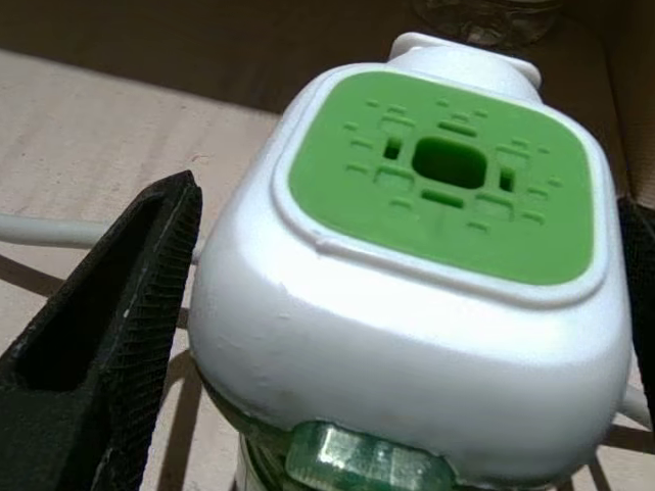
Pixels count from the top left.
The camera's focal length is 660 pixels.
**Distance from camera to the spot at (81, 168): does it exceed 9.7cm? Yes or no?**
Yes

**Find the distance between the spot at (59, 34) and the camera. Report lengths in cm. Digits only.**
24.6

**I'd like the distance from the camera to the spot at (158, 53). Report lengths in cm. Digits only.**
24.5

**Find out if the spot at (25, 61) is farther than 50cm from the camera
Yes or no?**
No

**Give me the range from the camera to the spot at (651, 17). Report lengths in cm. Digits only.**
24.1

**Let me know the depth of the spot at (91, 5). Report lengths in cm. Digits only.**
26.5

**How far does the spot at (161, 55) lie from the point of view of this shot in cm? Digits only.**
24.4

